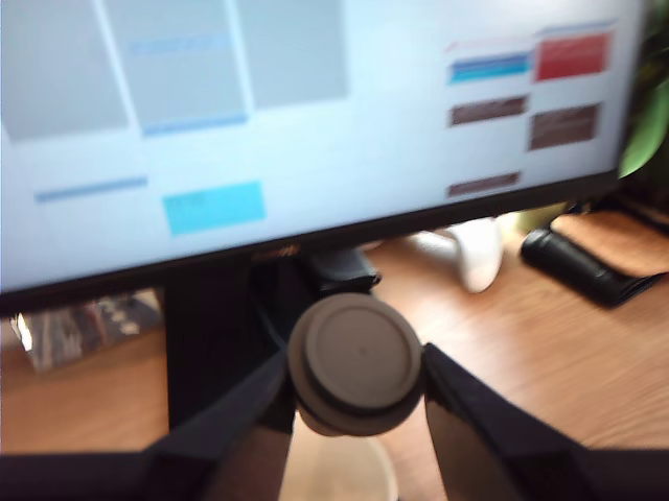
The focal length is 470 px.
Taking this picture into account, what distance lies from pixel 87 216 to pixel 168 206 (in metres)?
0.044

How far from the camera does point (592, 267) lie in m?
0.408

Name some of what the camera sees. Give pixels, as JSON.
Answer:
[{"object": "grey coffee capsule", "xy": [355, 363]}]

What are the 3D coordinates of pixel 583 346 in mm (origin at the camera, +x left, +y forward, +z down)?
(-194, 376, 77)

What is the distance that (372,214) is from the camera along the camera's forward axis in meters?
0.328

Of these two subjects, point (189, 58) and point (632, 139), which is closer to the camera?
point (189, 58)

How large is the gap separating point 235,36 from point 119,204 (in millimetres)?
115

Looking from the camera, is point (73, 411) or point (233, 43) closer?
point (233, 43)

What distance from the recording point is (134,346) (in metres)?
0.404

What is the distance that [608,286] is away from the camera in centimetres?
39.6

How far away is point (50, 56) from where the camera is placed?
0.233 meters

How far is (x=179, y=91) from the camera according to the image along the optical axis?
0.257 m

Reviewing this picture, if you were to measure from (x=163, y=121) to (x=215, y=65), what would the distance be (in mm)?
42

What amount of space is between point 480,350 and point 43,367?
352mm

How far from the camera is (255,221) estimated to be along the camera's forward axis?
30.5 cm

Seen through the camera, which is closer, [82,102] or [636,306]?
[82,102]

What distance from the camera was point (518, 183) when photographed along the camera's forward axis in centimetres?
34.9

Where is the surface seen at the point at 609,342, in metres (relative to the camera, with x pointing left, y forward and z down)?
(-0.215, 0.376, 0.075)
